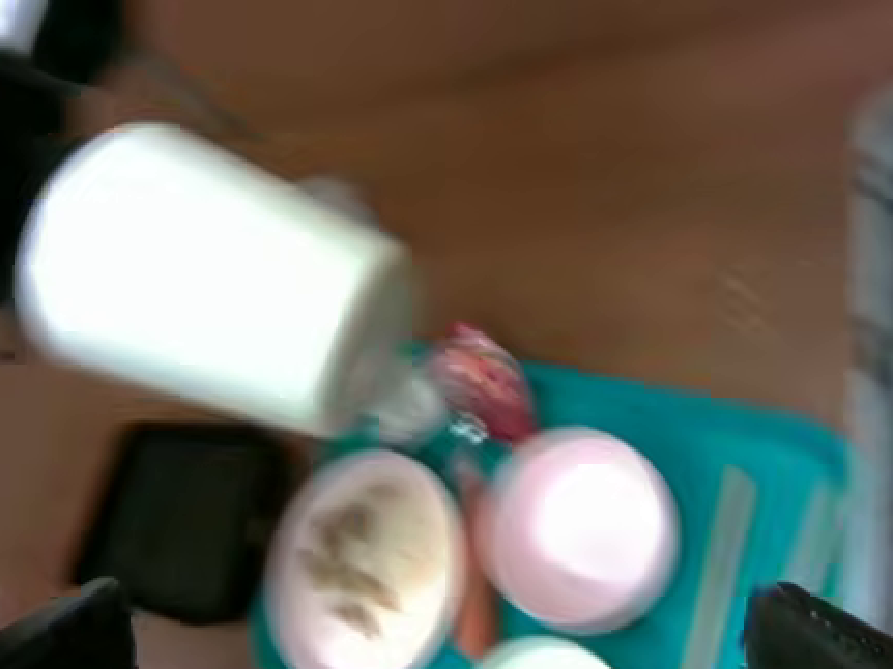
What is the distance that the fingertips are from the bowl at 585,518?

~37.6 centimetres.

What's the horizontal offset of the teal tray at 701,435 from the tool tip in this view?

Right 16.8 centimetres.

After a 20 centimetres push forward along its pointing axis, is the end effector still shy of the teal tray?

Yep.

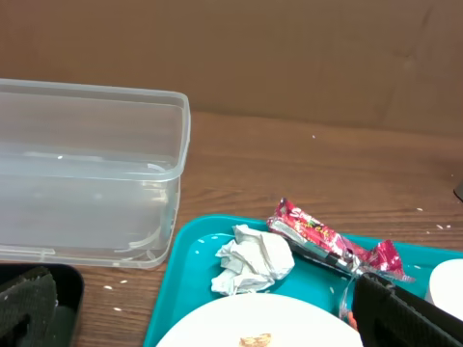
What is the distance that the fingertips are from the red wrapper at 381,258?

~23.9 centimetres.

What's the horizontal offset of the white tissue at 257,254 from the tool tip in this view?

Right 4.6 centimetres.

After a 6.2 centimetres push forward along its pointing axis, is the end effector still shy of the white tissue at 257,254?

Yep.

